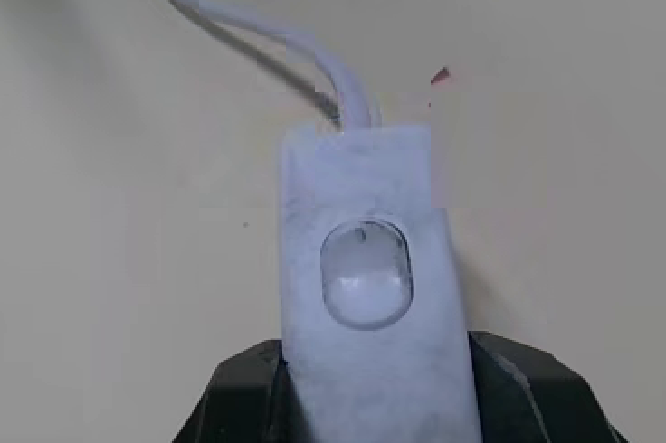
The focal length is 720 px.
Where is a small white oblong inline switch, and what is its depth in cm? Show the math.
Location: (364, 263)
Edge pixels: (322, 280), (409, 269)
Size in pixels = √((409 - 322)² + (280 - 269)²) = 88 px
Real size ≈ 1.1 cm
Distance = focal length × real size / size in pixels = 720 × 1.1 / 88 = 9.0 cm
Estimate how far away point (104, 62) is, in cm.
18.4
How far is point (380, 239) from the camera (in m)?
0.096
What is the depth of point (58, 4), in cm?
20.1
